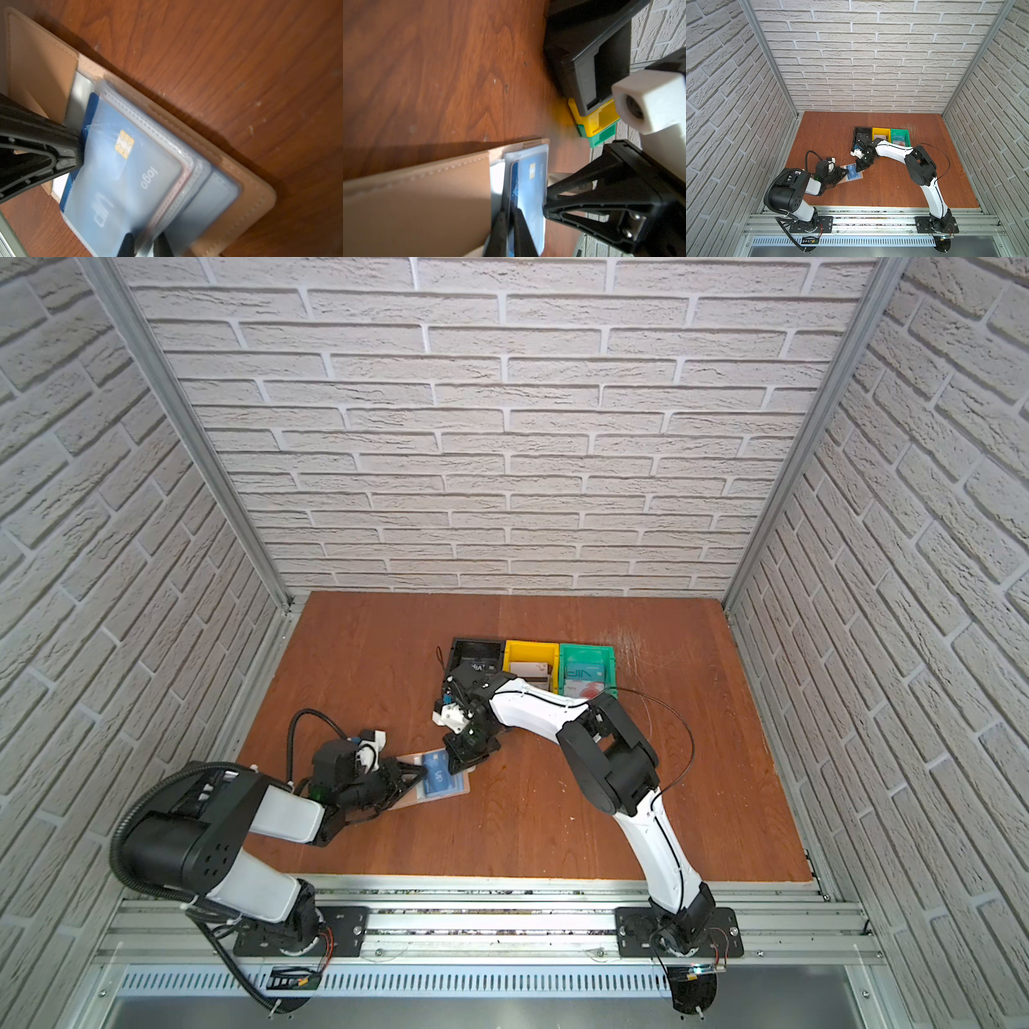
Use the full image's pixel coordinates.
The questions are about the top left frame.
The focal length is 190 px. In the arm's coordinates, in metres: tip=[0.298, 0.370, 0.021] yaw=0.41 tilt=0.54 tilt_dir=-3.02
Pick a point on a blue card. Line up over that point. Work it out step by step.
Blue card: at (119, 172)
Going straight down, the gripper lands at: (144, 239)
Offset right in the picture ~ -0.016 m
Offset up in the picture ~ 0.031 m
Picture right, in the arm's axes = (cos(yaw), sin(yaw)) = (cos(0.41), sin(0.41)) = (0.917, 0.399)
Picture up, in the arm's axes = (-sin(yaw), cos(yaw)) = (-0.399, 0.917)
Move = offset right * picture right + offset up * picture up = -0.016 * (0.917, 0.399) + 0.031 * (-0.399, 0.917) = (-0.027, 0.022) m
Goal = tip + move = (0.298, 0.370) + (-0.027, 0.022) = (0.271, 0.392) m
Length of the move = sqrt((-0.027)**2 + 0.022**2) = 0.035 m
Lined up already (within 0.02 m)? 0.035 >= 0.02, so no
